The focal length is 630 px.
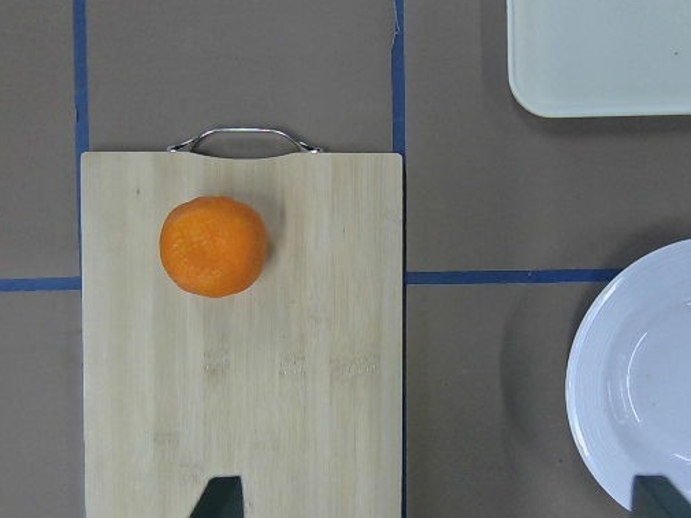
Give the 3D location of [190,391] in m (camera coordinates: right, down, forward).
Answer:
(-0.119, 0.103, 0.492)

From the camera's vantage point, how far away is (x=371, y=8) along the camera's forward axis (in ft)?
1.61

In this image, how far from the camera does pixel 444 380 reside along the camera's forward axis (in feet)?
1.63

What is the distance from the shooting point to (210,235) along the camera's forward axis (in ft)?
1.40

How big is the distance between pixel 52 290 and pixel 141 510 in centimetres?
18.6

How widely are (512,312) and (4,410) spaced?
40.8 cm

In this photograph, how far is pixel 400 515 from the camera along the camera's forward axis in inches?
19.25

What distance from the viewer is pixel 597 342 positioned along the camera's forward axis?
18.28 inches

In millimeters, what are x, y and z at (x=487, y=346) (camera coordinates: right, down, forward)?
(112, 69, 494)

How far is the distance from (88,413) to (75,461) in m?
0.04

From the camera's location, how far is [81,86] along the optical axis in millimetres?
500

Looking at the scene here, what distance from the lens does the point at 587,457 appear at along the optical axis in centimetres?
46.1

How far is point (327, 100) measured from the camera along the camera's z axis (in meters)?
0.49

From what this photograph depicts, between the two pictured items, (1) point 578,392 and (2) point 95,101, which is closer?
(1) point 578,392

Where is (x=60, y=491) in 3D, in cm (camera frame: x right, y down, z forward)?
(-22.6, 18.5, 50.7)

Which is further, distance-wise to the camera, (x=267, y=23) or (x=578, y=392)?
(x=267, y=23)

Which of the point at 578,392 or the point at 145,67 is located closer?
the point at 578,392

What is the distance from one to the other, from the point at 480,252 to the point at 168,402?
0.27m

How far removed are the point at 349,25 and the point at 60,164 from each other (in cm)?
24.8

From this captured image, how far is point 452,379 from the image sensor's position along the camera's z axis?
0.49 metres

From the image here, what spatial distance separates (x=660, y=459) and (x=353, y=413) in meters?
0.24
